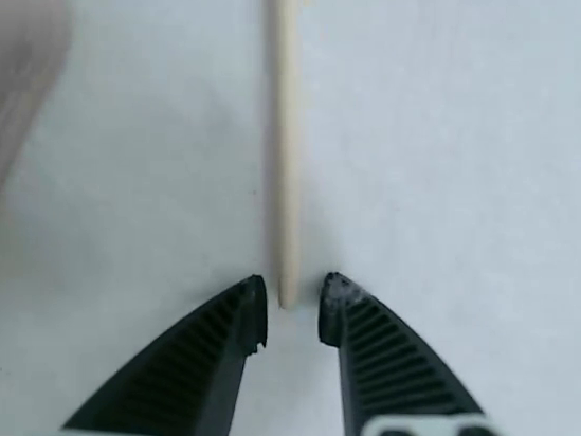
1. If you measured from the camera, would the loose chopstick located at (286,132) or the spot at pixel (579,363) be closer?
the loose chopstick located at (286,132)
